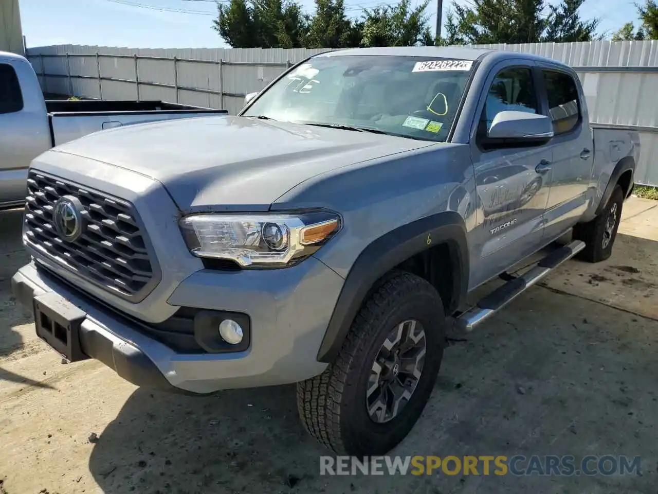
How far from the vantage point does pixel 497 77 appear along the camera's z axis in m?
3.33

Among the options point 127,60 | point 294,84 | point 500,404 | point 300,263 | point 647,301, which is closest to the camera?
point 300,263

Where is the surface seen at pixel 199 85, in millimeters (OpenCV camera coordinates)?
(-4057, -5057, 17422)

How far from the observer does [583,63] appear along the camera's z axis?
9.81 metres

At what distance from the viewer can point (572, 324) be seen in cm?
424

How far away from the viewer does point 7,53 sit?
233 inches

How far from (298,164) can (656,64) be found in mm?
8984

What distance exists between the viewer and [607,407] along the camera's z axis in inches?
125

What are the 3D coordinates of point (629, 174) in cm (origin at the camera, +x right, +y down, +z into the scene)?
(299, -72, 553)

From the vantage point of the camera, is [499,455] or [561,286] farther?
[561,286]

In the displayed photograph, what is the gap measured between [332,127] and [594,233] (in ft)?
11.3

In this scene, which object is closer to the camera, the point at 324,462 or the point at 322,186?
the point at 322,186

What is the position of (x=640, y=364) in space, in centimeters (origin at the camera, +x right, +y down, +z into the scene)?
(207, 78, 369)

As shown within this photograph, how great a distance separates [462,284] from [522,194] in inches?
33.9

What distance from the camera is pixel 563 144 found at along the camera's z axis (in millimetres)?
4008

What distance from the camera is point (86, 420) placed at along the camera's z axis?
9.45 feet

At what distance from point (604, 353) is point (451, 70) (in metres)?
2.19

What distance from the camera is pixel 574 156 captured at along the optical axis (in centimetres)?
420

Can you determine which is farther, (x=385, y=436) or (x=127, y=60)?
(x=127, y=60)

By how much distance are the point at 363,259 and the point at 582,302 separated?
3235 millimetres

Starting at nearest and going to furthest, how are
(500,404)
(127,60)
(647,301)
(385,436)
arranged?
(385,436) < (500,404) < (647,301) < (127,60)

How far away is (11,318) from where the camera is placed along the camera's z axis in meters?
3.97

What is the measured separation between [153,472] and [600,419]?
93.1 inches
